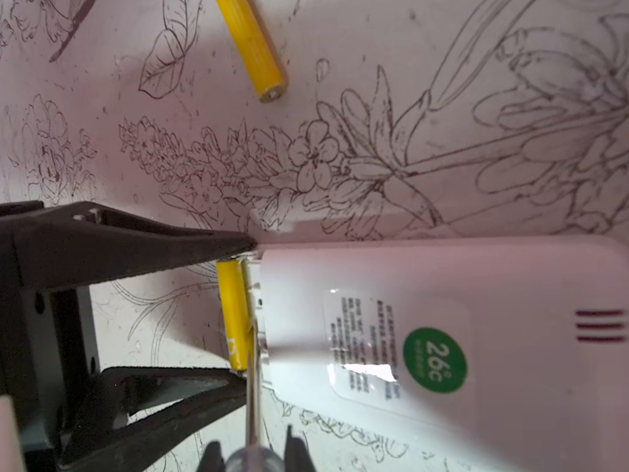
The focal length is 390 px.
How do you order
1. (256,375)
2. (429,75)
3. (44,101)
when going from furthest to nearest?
1. (44,101)
2. (256,375)
3. (429,75)

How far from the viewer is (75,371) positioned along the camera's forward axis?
15.2 centimetres

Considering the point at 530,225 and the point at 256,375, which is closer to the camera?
the point at 530,225

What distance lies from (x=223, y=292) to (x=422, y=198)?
0.273 feet

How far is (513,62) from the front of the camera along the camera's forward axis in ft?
0.336

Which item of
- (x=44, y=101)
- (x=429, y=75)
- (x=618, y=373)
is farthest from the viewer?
(x=44, y=101)

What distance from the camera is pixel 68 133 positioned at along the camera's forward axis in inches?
9.77

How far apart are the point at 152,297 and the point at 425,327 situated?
0.533ft

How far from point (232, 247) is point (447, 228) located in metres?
0.075

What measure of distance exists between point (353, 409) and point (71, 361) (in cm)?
11.8

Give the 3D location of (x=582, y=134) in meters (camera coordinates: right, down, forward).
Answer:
(0.058, -0.021, 0.098)

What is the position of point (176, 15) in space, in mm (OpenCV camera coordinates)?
(-62, -92, 167)

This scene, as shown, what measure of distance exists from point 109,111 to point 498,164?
0.201m

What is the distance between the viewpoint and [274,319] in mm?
136

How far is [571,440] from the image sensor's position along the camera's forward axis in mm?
93

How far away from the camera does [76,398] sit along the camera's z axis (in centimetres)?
15.0

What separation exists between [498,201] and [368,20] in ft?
0.199

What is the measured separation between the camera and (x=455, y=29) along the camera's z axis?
10.8 cm

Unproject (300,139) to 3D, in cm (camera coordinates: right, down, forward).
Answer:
(-0.6, -3.2, 14.0)

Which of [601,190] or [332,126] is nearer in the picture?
[601,190]

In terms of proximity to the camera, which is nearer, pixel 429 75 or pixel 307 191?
pixel 429 75

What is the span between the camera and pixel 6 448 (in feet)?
0.184

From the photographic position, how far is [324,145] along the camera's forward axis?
0.135 m
